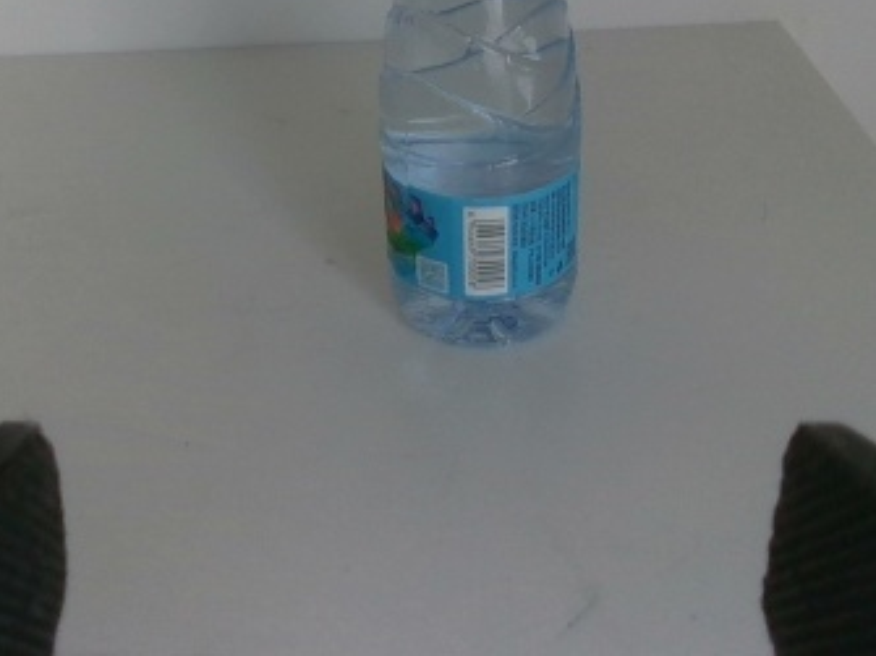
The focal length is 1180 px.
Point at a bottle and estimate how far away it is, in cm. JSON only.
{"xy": [477, 64], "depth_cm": 35.1}
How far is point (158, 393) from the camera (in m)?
0.393
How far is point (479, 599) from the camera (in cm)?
30.8
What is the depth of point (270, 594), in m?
0.315
